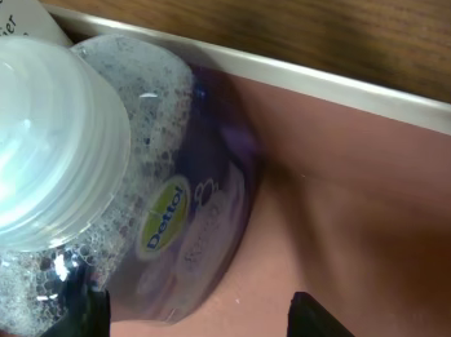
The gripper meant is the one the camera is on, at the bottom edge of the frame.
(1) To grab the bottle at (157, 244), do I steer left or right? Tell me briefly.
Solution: The bottle at (157, 244) is positioned to the gripper's left.
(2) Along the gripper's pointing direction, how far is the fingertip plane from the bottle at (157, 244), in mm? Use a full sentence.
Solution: Projected onto the approach axis, the distance from the fingertips to the bottle at (157, 244) comes to 20 mm.
